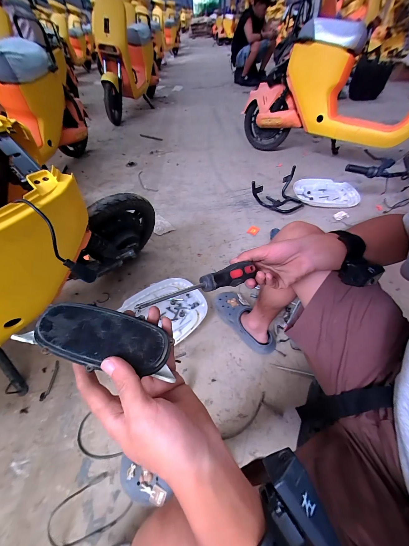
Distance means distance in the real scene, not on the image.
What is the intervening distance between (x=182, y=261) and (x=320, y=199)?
0.93 m

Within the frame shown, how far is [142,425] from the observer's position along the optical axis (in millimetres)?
156

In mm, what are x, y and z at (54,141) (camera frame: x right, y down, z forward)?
(-1001, -876, 1440)

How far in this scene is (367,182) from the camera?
1.39 metres

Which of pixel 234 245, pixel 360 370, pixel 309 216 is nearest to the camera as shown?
pixel 360 370

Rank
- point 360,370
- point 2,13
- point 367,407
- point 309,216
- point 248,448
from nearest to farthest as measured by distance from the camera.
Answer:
point 367,407, point 360,370, point 248,448, point 309,216, point 2,13

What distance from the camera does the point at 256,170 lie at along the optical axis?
163.4 cm

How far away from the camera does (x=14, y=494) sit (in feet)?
1.73

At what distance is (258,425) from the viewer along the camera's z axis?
602mm

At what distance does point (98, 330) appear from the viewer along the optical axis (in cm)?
20.7

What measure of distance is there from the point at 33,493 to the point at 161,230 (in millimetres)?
1011

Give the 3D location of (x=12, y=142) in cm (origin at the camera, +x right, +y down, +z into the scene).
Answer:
(-39.1, -26.7, 44.0)

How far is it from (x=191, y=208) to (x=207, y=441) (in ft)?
4.05

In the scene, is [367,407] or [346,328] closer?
[367,407]

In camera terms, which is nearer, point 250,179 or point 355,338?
point 355,338

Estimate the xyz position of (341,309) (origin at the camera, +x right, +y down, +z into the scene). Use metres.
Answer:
(0.245, 0.066, 0.386)

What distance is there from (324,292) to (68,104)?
6.435 ft

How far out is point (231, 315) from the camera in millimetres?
756

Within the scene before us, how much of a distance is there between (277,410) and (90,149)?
230.9cm

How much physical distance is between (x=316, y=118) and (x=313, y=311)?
1630mm

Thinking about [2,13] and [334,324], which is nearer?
[334,324]

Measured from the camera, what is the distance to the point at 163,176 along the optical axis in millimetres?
1566

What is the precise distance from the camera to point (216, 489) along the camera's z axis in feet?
0.54
